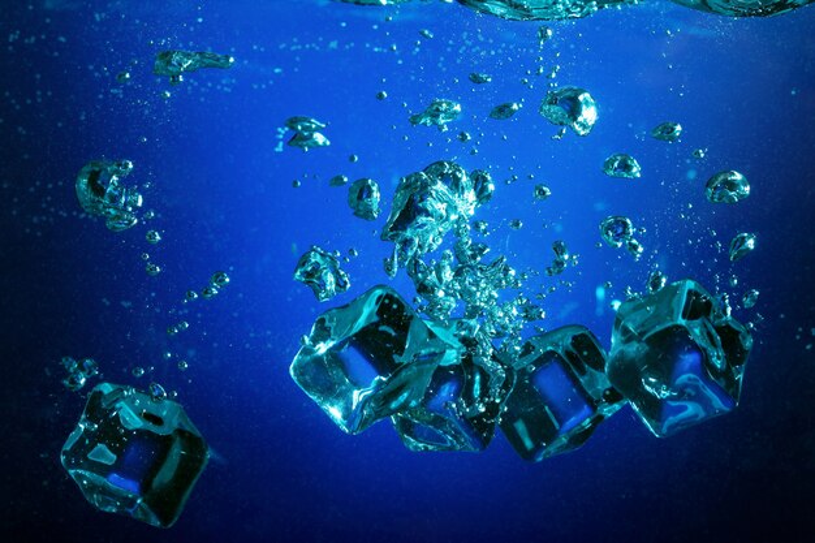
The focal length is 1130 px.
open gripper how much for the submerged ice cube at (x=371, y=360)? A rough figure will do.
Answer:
roughly 0.03 m
